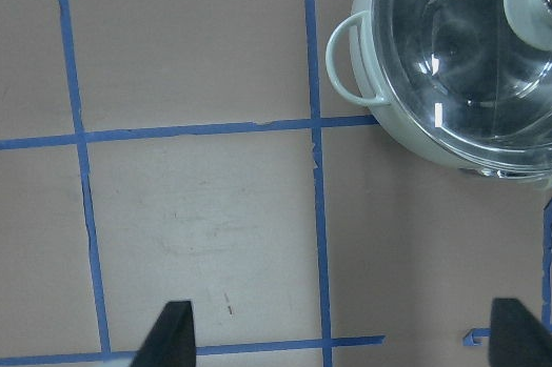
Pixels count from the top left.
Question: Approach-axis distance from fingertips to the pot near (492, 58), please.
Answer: Estimated 30.8 cm.

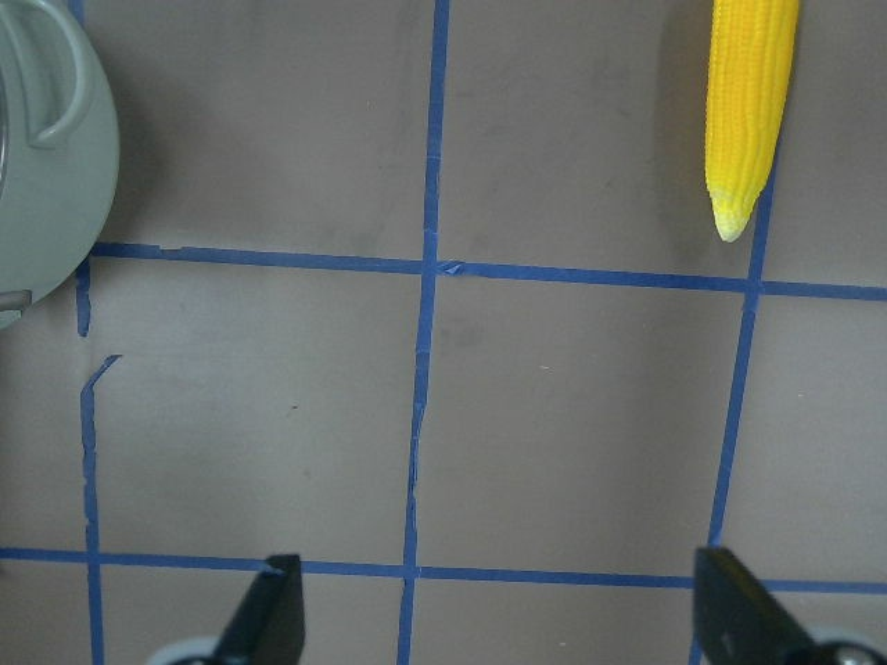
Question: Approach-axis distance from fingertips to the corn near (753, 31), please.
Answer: Estimated 26.1 cm.

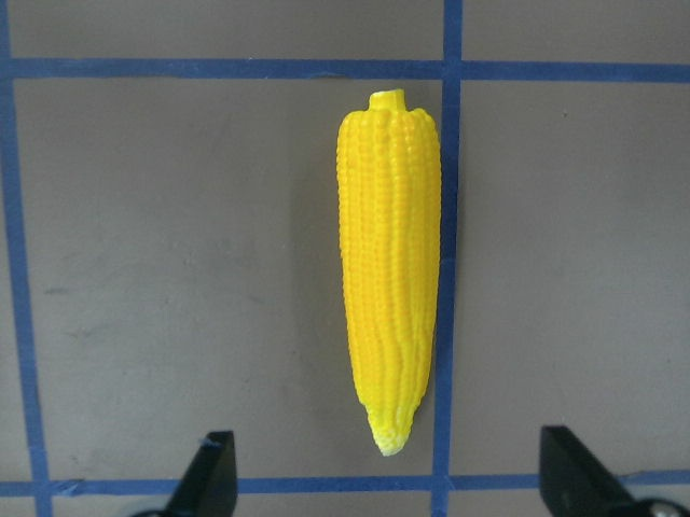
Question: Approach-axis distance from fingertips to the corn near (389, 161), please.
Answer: Estimated 7.9 cm.

